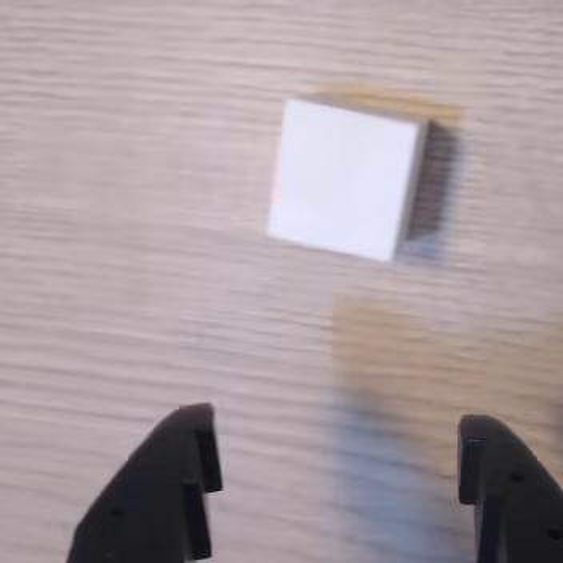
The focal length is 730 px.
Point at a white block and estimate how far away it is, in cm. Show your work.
Pixel: (346, 159)
Opposite edges: (331, 249), (358, 109)
Size in pixels = sqrt((358 - 331)^2 + (249 - 109)^2) = 143 px
Actual size: about 2.6 cm
Distance = focal length * actual size / size in pixels = 730 * 2.6 / 143 = 13.3 cm
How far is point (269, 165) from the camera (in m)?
0.139
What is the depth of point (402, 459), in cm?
16.1
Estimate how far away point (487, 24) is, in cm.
12.7
